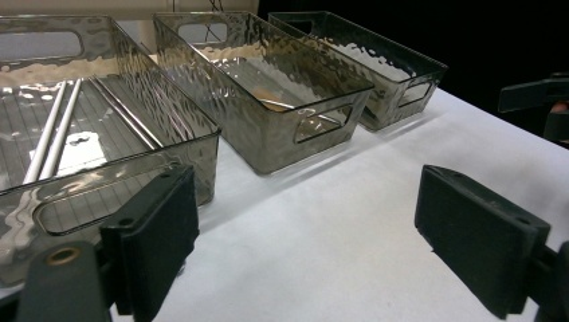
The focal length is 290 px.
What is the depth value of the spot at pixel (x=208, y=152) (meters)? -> 0.215 m
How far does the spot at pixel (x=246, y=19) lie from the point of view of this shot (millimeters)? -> 459 mm
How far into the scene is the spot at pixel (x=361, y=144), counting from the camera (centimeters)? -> 37.3 cm
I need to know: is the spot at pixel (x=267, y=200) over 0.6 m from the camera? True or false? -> false
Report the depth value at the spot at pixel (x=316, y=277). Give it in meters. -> 0.222 m
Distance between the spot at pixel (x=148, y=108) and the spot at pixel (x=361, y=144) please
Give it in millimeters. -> 259 mm
